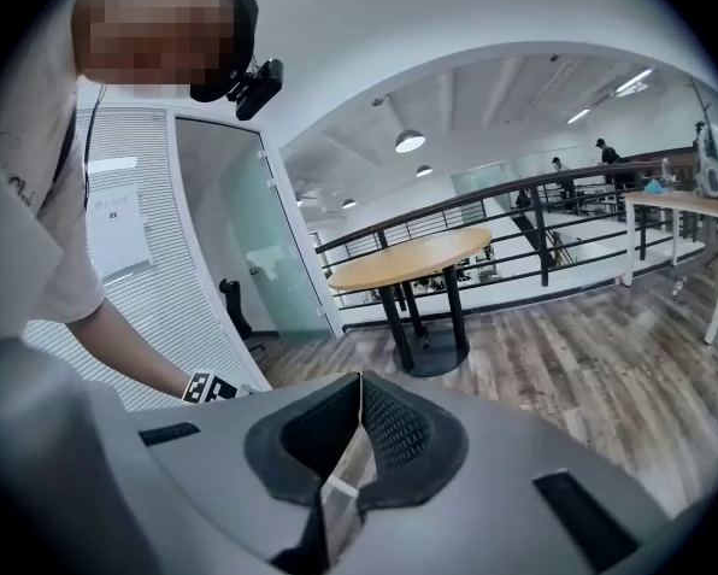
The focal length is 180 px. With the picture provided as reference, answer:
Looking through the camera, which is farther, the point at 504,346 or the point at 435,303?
the point at 435,303

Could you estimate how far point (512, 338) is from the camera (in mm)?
997

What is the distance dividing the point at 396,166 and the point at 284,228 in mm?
5905

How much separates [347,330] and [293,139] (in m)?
2.153

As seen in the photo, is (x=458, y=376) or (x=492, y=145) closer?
(x=458, y=376)

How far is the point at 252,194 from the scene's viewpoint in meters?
1.667

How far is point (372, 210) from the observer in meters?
6.795

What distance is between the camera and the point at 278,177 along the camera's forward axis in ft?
5.150

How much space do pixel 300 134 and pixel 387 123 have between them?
367.4cm

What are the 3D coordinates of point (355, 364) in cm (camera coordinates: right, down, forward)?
(-2.6, 62.8, 142.5)

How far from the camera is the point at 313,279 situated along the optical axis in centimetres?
182.8

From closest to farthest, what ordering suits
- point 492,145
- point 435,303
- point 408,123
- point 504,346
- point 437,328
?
1. point 504,346
2. point 437,328
3. point 435,303
4. point 408,123
5. point 492,145

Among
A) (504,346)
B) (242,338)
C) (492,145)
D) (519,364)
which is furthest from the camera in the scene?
(492,145)

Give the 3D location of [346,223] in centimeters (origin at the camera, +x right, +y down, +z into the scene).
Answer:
(-53.7, -267.2, 734.5)

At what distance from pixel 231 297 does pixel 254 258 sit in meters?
0.564

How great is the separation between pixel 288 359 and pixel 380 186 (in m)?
6.493

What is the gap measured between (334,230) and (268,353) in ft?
20.492

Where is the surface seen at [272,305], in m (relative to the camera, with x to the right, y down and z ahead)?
(-1.096, 0.235, 2.203)

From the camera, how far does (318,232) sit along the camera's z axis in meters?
7.176

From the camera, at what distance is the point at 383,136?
4.151m

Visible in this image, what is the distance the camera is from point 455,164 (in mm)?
5085

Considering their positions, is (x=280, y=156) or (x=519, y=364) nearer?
(x=519, y=364)

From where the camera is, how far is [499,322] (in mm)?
1194
